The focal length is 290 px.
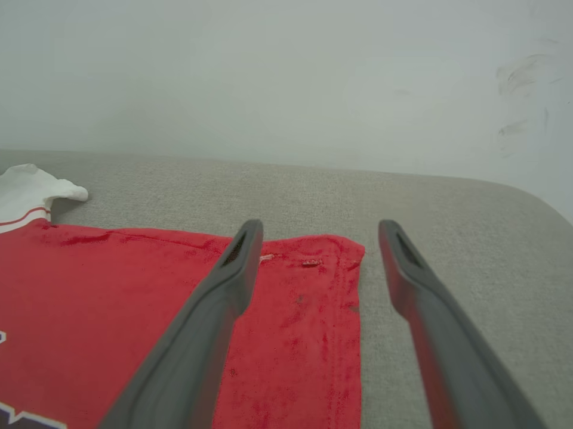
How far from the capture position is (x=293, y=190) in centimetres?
34.4

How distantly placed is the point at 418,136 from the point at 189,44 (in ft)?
1.40

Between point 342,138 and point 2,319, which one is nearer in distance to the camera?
point 2,319

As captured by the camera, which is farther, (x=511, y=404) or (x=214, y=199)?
(x=214, y=199)

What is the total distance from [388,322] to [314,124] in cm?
41.9

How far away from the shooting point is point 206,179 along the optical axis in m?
0.37

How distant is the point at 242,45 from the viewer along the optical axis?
19.07 inches

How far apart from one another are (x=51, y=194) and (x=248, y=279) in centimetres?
32.7

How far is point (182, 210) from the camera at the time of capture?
0.31 metres

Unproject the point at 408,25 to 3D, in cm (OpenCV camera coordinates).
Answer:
(18.7, -29.3, 42.7)

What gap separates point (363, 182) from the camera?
364 millimetres

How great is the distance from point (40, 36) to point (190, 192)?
0.48m

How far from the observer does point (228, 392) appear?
16.5cm

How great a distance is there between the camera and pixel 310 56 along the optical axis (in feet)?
1.56

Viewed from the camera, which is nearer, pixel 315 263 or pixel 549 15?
pixel 315 263

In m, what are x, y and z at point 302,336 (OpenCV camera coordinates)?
(0.010, 0.079, 0.189)

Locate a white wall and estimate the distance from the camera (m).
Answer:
[292,71], 0.494 m

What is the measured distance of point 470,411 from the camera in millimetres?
51
